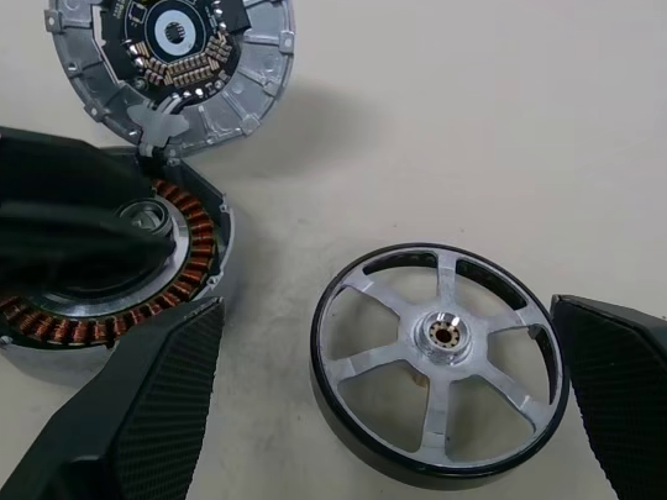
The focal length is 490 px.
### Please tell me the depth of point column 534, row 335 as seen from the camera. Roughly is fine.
17 centimeters

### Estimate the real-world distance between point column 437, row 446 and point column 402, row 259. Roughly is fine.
7 centimeters

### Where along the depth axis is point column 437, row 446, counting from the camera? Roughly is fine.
14 centimeters

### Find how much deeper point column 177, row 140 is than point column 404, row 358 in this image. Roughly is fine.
4 centimeters

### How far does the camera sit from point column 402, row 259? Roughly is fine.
18 centimeters

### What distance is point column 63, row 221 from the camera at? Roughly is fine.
14 centimeters

